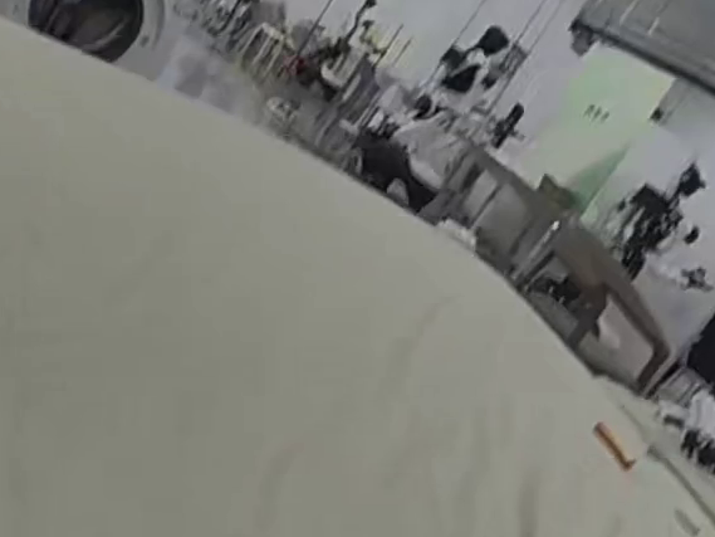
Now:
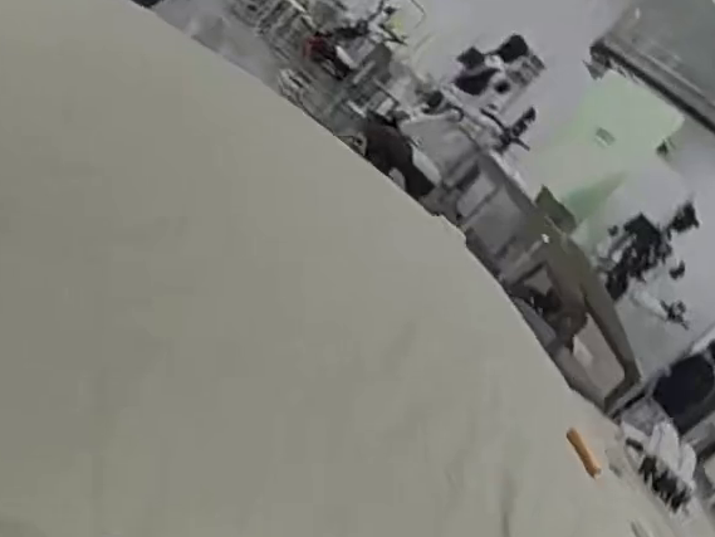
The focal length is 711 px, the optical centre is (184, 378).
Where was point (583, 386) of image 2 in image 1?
[613, 371]
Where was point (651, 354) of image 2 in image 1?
[678, 324]
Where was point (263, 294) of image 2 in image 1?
[225, 342]
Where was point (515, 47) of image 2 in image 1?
[495, 39]
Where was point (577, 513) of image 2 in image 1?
[610, 515]
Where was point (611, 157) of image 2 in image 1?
[607, 133]
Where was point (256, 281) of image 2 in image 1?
[218, 328]
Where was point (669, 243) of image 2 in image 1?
[678, 209]
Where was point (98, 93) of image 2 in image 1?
[35, 155]
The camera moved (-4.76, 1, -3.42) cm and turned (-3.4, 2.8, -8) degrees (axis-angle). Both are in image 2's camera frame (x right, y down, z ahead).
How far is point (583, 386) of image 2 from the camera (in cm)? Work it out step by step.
In image 1: (613, 371)
Lens distortion: too large to triangulate
Depth by eye ≈ 241.6 cm
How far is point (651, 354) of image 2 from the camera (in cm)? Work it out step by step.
In image 1: (678, 324)
Lens distortion: too large to triangulate
Depth by eye ≈ 448.1 cm
